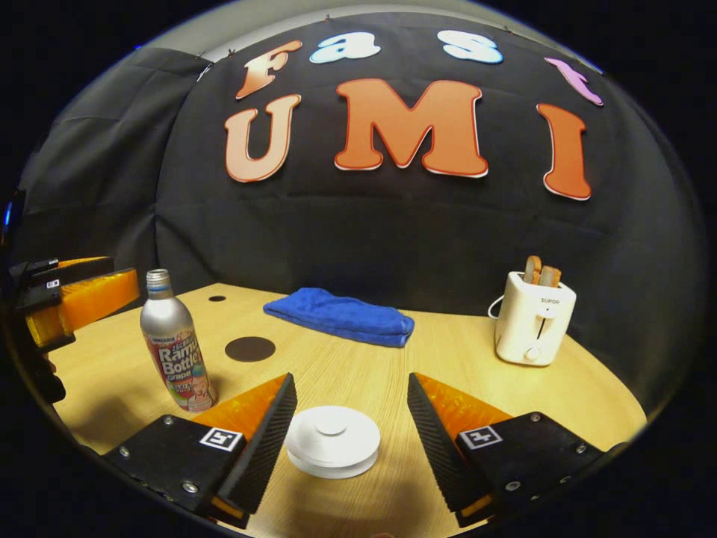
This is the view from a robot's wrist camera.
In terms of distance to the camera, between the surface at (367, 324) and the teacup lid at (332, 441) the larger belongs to the surface at (367, 324).
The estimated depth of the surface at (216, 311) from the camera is 55.7 cm.
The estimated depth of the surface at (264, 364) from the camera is 35.1 cm.
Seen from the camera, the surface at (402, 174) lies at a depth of 53.2 cm.
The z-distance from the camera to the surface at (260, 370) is 33.2 cm.
